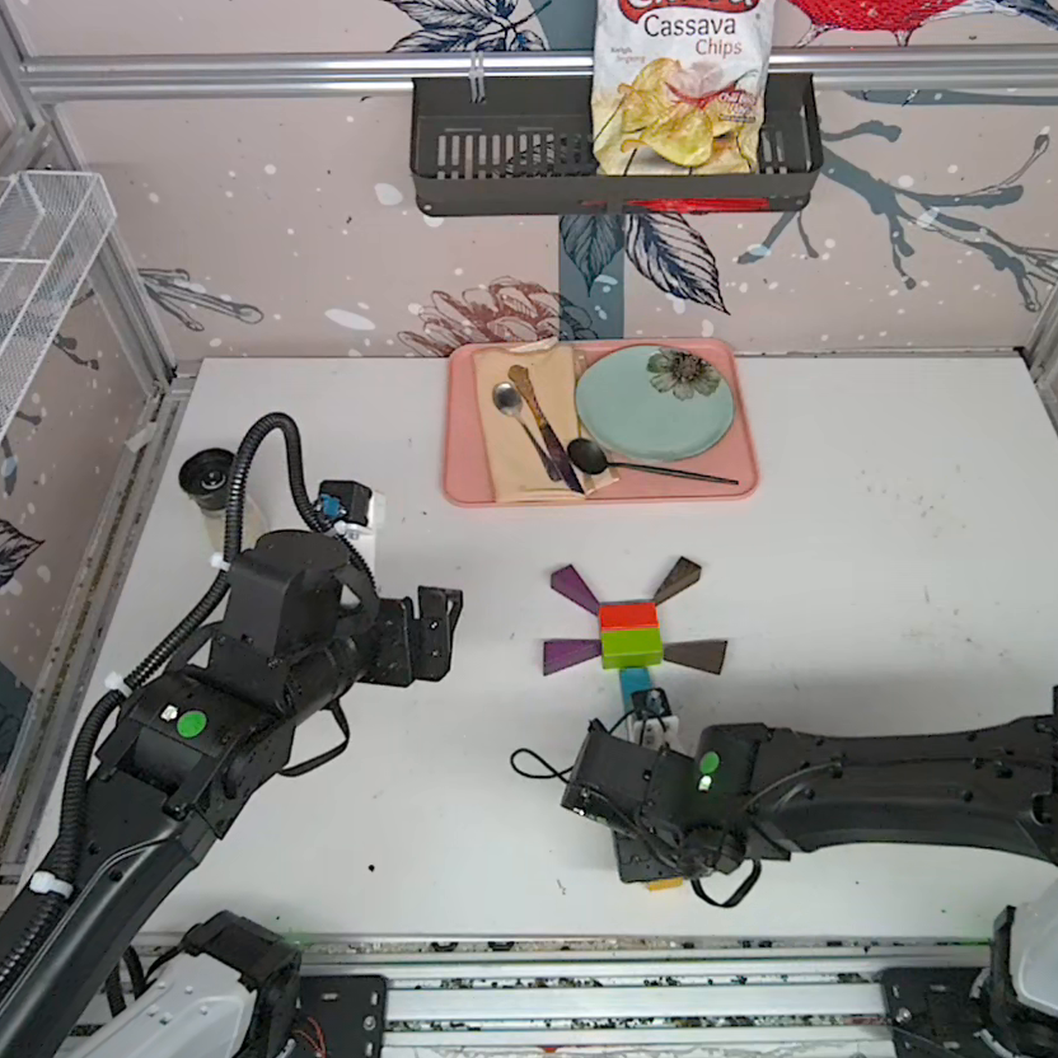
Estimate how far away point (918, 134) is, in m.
1.029
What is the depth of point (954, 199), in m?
1.098
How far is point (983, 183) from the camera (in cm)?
107.9
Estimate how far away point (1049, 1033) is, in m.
0.639
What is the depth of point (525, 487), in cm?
107.9
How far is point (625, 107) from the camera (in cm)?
90.4
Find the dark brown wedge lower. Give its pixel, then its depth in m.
(684, 572), 0.992 m
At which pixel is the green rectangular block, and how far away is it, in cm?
(626, 646), 94.4 cm
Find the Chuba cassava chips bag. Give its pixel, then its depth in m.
(683, 32), 0.853 m
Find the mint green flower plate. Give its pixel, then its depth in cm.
(650, 402), 117.7 cm
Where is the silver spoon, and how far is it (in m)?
(508, 398), 1.165 m
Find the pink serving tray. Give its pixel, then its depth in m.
(730, 467), 1.119 m
